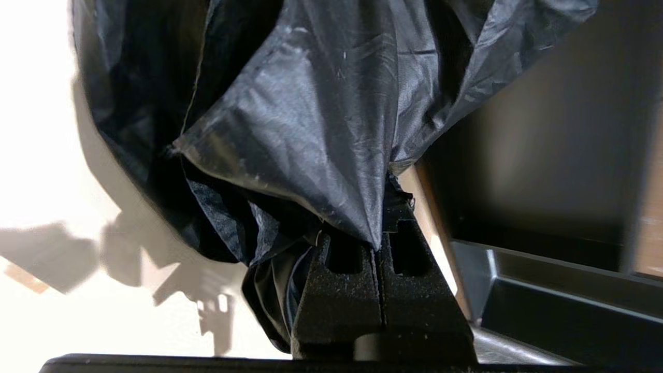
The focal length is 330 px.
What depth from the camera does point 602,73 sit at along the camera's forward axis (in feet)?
1.008

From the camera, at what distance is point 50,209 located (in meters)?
0.149

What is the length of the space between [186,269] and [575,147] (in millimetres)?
410

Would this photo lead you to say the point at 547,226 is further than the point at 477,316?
No

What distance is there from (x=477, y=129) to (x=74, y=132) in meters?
0.417

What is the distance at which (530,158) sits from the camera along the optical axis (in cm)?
41.2

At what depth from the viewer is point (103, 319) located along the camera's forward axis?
0.171 metres

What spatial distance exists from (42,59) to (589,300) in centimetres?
87.6

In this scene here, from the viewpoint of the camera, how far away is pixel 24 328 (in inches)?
5.81

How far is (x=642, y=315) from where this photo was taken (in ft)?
1.984

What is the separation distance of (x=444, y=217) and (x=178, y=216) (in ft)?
1.474

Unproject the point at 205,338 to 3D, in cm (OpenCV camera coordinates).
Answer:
(-8.4, 10.0, 21.9)

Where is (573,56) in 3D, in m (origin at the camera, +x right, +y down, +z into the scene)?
(0.228, -0.124, 0.311)

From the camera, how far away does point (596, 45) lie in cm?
29.5

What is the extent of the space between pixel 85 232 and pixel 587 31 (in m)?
0.407

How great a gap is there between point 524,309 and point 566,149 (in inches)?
18.75

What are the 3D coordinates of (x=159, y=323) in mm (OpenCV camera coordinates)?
(-102, 79, 194)

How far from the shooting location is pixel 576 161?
0.380m

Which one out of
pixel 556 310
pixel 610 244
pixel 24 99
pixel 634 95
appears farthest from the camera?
pixel 556 310

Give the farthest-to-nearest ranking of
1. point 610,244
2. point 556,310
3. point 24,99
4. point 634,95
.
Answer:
point 556,310
point 610,244
point 634,95
point 24,99

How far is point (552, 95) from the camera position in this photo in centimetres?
34.5

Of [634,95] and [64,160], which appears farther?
[634,95]

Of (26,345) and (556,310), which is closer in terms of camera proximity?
(26,345)
